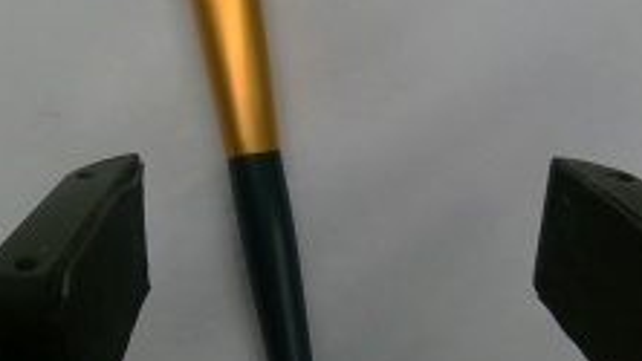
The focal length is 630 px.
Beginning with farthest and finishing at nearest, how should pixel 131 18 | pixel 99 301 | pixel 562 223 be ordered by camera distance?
pixel 131 18, pixel 562 223, pixel 99 301

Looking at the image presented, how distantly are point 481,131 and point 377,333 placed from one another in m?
0.059

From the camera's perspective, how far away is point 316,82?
15.7 cm

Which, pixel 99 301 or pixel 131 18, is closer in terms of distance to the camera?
pixel 99 301

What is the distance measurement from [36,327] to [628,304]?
0.074m

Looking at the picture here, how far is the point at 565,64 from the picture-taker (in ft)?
0.547

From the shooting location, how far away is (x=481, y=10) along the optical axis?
6.38 inches

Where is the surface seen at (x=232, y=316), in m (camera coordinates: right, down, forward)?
(-0.023, 0.035, 0.158)

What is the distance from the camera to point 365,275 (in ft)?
0.534

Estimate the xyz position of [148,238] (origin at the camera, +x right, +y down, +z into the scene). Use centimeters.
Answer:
(-4.3, 1.4, 15.3)

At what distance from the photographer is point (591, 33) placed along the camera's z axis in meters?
0.167

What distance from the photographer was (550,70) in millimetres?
166

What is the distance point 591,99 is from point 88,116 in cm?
12.8

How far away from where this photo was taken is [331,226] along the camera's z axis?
160 mm

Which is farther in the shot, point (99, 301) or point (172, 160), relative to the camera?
point (172, 160)

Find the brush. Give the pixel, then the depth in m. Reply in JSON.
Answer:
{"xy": [253, 177], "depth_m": 0.144}

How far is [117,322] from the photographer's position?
8.6 cm
